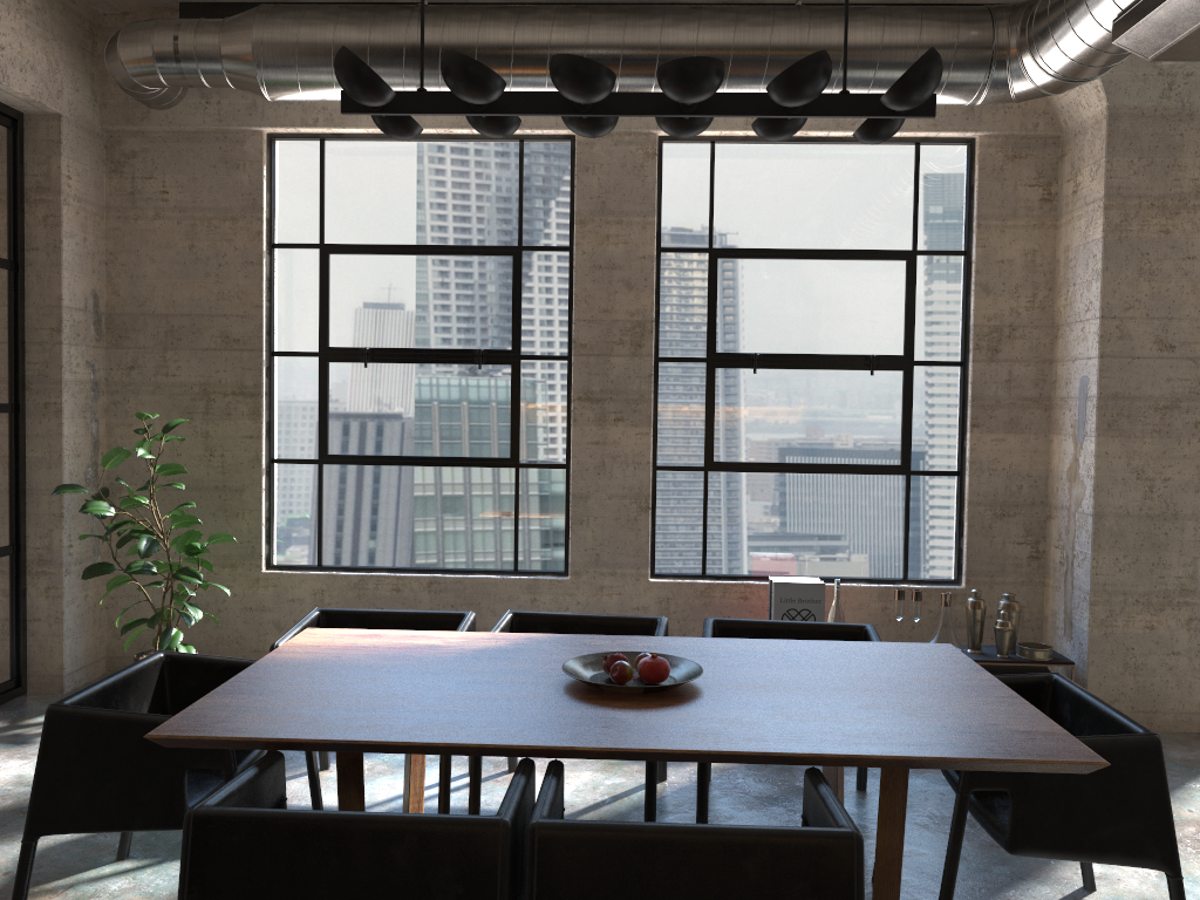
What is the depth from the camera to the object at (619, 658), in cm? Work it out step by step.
Opposite edges: (619, 652), (619, 683)
True size across the view ≈ 9.9 cm
Size in the image = 683 - 652 = 31 px
Focal length ≈ 1040 px
Distance from the camera = focal length × true size / size in the image = 1040 × 9.9 / 31 = 332.1 cm
